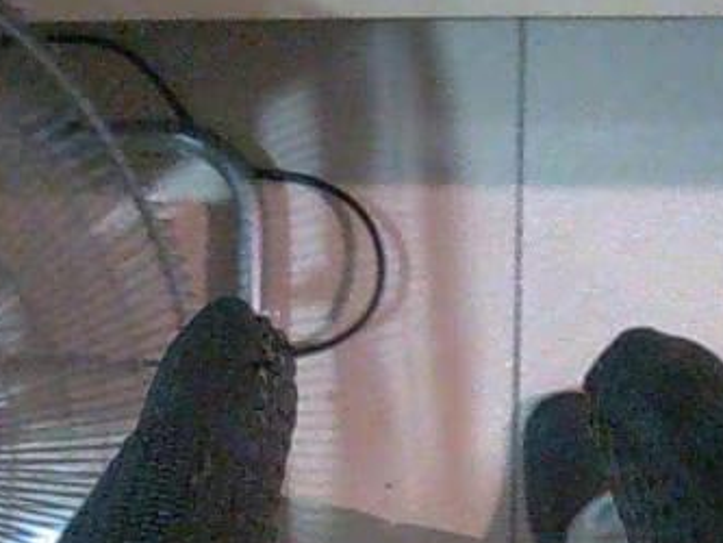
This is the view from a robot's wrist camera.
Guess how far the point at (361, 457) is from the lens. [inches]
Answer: roughly 24.6 inches
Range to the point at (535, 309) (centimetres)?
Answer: roughly 62.4 centimetres
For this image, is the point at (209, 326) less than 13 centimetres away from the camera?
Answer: yes
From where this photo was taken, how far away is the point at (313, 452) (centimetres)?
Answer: roughly 62.9 centimetres
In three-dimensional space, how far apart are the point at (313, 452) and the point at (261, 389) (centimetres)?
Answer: roughly 55.3 centimetres
